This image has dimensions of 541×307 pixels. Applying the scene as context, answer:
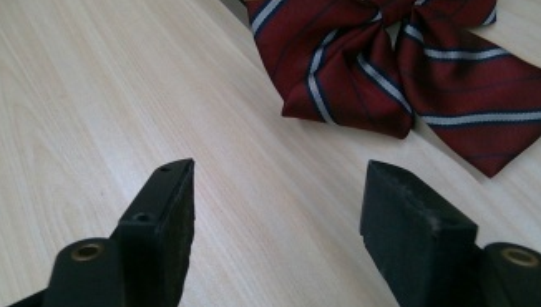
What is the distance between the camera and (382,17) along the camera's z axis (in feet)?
0.571

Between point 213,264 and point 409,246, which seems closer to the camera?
point 409,246

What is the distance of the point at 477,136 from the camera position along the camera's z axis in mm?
179

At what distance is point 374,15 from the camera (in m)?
0.172

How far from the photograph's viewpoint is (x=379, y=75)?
0.184m

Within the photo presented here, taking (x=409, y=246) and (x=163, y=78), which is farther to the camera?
(x=163, y=78)

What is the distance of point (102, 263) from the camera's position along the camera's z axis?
62 mm

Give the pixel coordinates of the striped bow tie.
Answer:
(425, 60)

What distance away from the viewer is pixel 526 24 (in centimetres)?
20.1

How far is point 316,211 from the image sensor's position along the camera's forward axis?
0.618 feet

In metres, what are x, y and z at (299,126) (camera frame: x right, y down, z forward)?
(0.016, -0.015, 0.204)

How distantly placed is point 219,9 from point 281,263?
0.165 metres

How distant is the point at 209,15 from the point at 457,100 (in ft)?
0.511

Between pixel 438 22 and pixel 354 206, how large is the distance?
100mm

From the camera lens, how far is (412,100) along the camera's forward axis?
18.6cm

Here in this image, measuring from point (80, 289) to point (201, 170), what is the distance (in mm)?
151

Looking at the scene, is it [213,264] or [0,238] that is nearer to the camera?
[213,264]

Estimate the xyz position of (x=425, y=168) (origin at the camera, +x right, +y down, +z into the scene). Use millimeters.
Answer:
(77, 8, 187)
